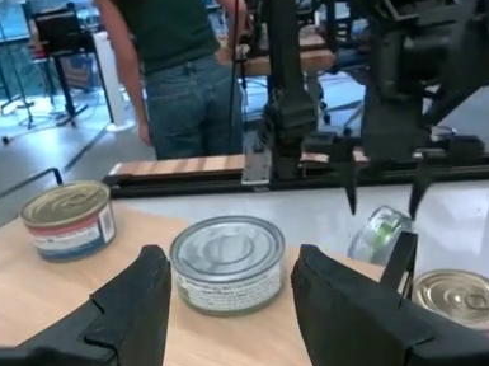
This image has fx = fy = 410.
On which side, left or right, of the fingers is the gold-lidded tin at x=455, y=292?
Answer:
right
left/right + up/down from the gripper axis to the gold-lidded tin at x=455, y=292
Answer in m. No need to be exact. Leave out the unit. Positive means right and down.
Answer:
[0.25, 0.18]
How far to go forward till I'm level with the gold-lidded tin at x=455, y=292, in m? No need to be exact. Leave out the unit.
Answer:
0.26
